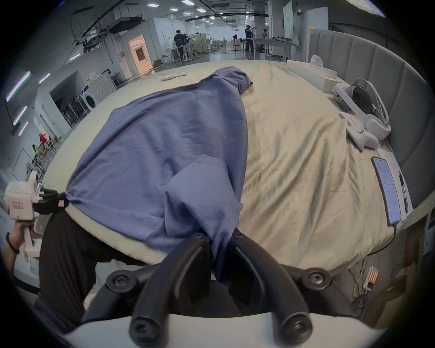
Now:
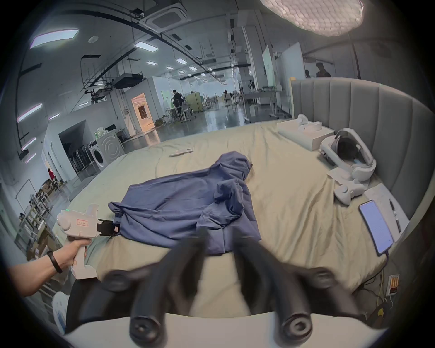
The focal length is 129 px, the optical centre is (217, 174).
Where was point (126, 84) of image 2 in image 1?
[122, 28]
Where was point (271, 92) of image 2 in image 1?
[286, 43]
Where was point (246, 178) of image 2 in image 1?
[243, 93]
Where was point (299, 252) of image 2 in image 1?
[305, 177]
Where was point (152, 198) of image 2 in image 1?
[132, 115]
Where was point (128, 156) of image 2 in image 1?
[118, 91]
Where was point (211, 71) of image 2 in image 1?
[221, 14]
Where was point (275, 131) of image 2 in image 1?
[284, 68]
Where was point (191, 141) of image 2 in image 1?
[188, 68]
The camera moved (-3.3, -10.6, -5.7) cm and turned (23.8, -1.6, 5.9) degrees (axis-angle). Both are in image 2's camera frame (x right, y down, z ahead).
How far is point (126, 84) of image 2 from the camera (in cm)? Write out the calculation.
In image 1: (122, 28)
Lens distortion: too large to triangulate
Depth ≈ 467.1 cm
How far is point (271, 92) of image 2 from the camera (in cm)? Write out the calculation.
In image 1: (286, 43)
Lens distortion: too large to triangulate
Depth ≈ 268.6 cm
